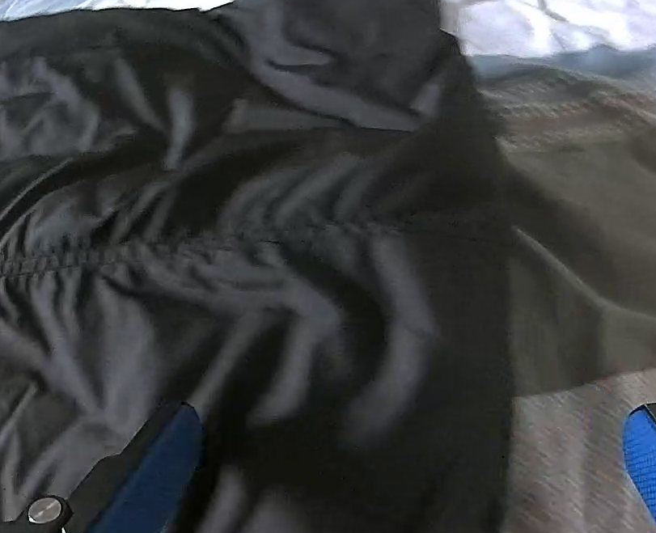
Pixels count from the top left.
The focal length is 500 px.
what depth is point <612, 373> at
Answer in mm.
about 197 mm

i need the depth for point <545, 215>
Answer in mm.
about 247 mm

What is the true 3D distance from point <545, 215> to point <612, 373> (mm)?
about 93 mm

